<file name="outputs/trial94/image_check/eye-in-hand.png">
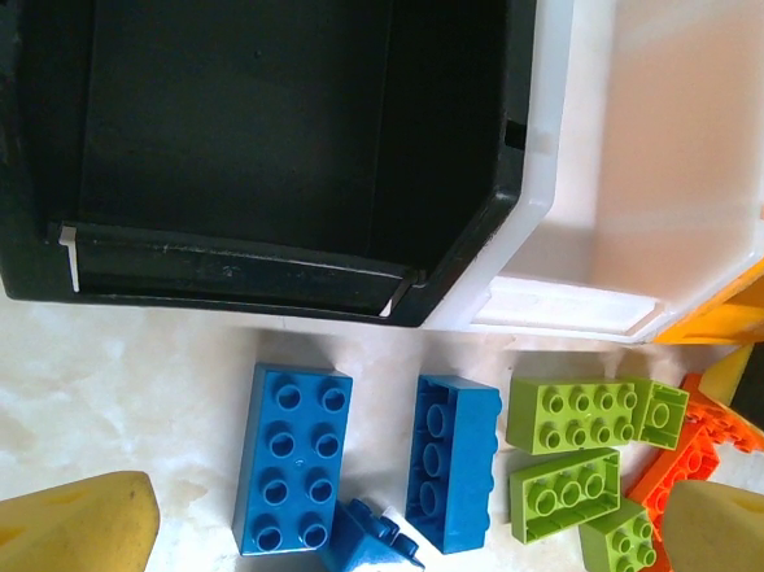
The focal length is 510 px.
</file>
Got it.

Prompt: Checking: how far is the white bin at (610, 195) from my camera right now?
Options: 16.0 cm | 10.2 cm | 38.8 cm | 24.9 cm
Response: 24.9 cm

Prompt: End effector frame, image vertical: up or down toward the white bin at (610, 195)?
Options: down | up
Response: up

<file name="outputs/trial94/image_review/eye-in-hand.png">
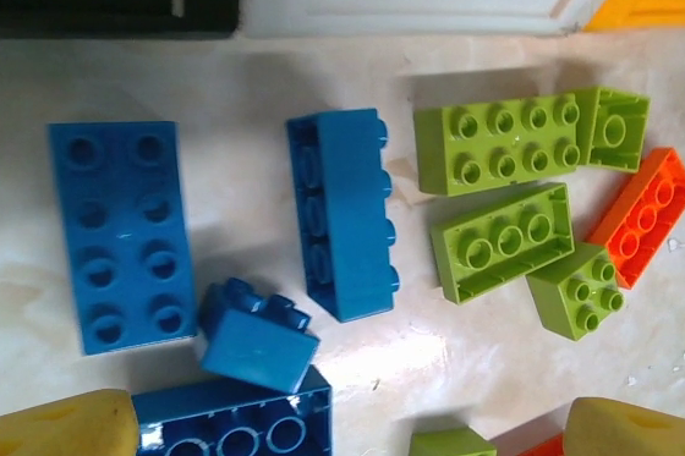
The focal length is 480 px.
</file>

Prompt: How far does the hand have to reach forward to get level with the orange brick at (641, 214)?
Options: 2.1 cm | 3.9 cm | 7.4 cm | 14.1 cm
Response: 14.1 cm

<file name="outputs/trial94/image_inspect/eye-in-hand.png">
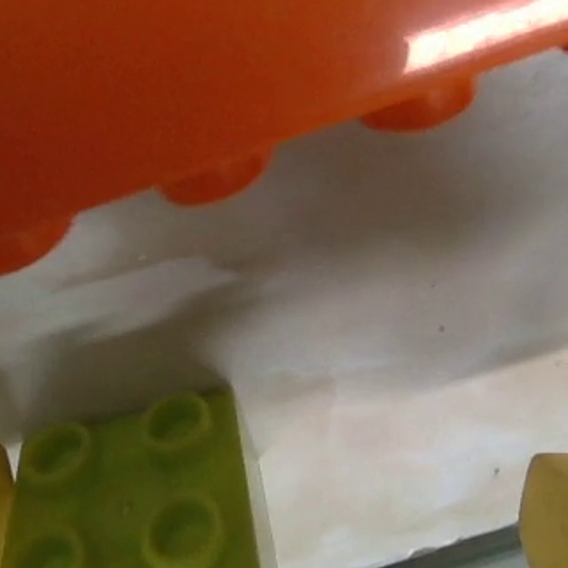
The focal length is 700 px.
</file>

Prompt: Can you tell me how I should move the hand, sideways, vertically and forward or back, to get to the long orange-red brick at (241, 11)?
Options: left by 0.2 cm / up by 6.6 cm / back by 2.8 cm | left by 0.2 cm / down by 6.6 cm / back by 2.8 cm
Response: left by 0.2 cm / up by 6.6 cm / back by 2.8 cm

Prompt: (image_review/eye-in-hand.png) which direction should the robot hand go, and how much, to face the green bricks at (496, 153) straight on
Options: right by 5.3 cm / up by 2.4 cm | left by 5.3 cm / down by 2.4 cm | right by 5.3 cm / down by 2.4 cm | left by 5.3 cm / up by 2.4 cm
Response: right by 5.3 cm / up by 2.4 cm

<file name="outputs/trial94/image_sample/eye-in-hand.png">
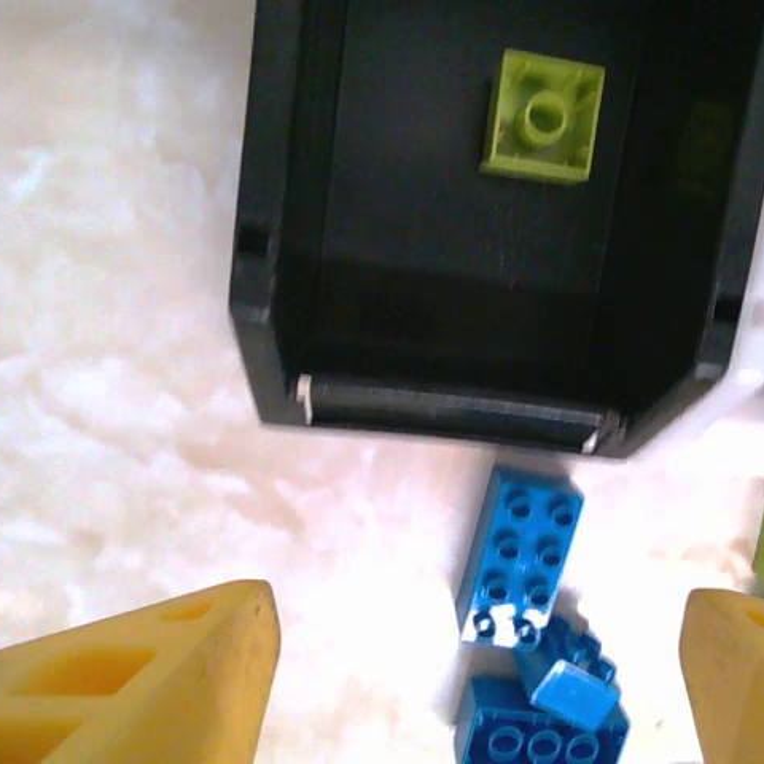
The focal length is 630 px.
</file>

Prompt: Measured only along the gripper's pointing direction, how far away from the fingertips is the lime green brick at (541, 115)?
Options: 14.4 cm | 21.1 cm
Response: 14.4 cm

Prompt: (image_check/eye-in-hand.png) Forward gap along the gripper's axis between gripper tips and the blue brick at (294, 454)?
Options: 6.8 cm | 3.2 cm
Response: 6.8 cm

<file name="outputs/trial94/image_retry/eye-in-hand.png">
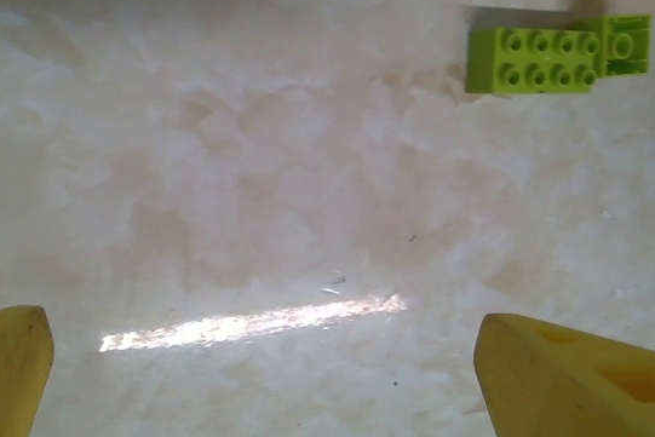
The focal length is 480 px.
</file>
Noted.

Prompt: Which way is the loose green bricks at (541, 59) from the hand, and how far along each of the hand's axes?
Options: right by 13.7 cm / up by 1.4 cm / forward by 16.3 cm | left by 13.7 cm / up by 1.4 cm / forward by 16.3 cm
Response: right by 13.7 cm / up by 1.4 cm / forward by 16.3 cm

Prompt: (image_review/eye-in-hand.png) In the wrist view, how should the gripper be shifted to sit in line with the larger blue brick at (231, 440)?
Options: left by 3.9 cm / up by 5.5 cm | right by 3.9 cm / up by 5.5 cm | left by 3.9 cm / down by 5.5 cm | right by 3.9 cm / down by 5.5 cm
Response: left by 3.9 cm / down by 5.5 cm

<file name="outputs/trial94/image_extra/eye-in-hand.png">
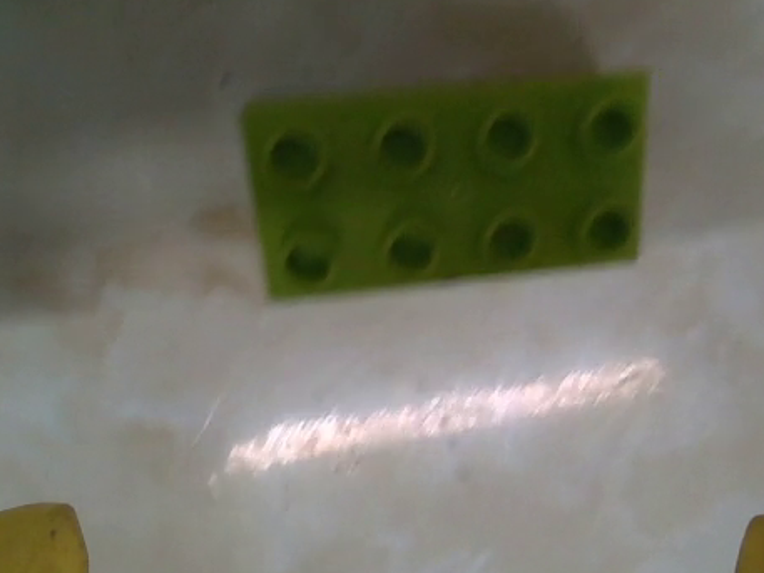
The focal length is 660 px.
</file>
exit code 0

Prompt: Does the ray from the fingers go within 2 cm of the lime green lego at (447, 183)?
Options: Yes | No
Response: No

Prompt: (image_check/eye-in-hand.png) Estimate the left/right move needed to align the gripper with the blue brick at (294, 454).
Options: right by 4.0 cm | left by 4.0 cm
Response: left by 4.0 cm

